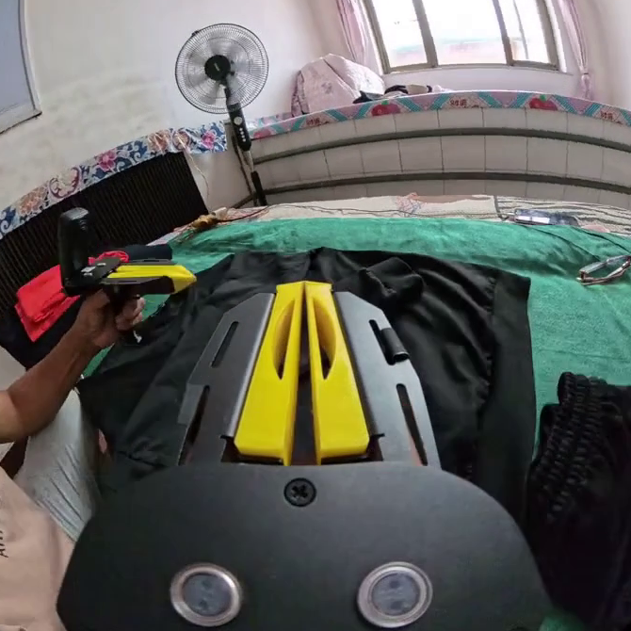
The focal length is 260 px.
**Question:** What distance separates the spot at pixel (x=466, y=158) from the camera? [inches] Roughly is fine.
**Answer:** 43 inches

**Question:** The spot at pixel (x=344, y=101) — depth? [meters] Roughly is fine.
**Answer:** 1.81 meters

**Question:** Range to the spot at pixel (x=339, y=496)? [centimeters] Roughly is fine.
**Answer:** 5 centimeters

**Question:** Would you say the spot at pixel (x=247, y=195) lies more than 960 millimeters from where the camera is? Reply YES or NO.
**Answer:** YES

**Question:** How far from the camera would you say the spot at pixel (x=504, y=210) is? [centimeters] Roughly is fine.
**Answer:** 59 centimeters

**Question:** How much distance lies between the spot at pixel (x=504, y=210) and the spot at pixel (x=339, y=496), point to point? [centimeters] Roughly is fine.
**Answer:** 82 centimeters

